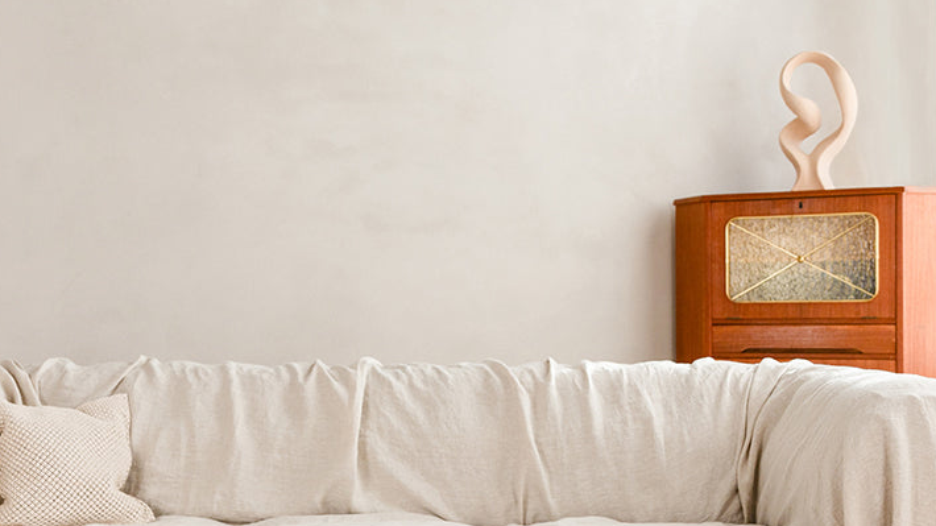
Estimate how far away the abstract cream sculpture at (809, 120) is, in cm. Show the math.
Edges: (816, 50), (816, 190)
Actual size ~ 39.9 cm
Size in pixels = 190 - 50 = 140 px
Focal length ~ 1280 px
Depth = focal length * actual size / size in pixels = 1280 * 39.9 / 140 = 364.8 cm
